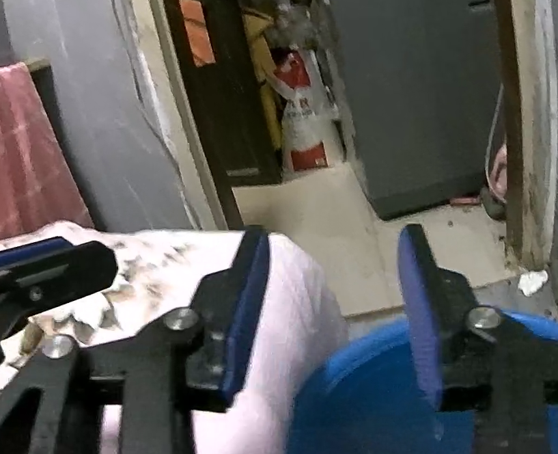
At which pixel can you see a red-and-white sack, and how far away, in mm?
[307,117], 1624 mm

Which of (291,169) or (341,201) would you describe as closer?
(341,201)

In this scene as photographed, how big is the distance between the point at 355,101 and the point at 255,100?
62.0 cm

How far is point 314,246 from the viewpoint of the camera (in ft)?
4.199

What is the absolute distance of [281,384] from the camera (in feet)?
0.914

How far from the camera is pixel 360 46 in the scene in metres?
0.977

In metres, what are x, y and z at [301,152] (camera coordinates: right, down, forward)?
(0.091, -0.304, 1.688)

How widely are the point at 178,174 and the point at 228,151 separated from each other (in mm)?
873

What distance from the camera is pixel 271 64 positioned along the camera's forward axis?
5.126 ft

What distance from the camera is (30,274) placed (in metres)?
0.123

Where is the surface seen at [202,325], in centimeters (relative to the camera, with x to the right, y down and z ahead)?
(-1.6, 2.0, 8.4)

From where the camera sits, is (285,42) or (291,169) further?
(291,169)

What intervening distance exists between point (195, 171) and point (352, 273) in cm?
52.9

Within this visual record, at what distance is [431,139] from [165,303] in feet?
3.219

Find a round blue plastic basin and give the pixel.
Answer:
(358, 418)

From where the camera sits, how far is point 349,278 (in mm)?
1112

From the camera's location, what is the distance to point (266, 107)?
162.7 centimetres

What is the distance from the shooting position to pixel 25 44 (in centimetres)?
68.6

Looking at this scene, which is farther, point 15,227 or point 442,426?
point 15,227
